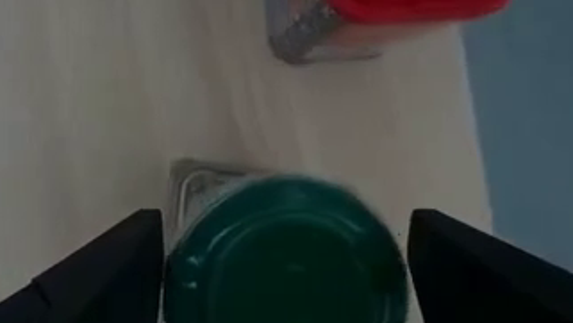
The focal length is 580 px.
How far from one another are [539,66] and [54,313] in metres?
1.308

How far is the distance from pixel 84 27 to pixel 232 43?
5.3 cm

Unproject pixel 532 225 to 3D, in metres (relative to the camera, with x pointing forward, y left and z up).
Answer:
(1.239, -0.498, -0.129)

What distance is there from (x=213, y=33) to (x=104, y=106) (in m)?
0.047

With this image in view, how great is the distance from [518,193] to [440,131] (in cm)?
109.1

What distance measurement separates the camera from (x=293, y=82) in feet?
0.691

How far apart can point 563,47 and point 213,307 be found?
1324 mm

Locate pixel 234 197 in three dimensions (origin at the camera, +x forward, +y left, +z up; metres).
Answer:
(0.085, 0.008, -0.005)

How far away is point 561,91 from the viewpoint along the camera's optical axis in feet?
4.086

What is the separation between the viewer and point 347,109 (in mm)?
215

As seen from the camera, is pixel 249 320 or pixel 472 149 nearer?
pixel 249 320

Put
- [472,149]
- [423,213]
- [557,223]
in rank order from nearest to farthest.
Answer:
[423,213]
[472,149]
[557,223]

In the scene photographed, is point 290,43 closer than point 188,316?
No

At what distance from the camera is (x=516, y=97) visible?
4.021ft

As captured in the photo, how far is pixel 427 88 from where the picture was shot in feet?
0.726

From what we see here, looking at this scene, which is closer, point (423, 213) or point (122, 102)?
point (423, 213)

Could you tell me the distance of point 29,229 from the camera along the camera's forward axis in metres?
0.193

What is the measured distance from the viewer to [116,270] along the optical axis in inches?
3.02

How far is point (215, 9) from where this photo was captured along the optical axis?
0.670ft

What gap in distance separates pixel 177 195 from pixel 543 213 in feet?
3.888

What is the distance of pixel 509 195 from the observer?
1226 mm

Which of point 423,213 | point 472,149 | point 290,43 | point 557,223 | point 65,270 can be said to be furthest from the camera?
point 557,223

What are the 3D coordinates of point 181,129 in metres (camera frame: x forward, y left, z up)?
(0.203, 0.038, 0.011)
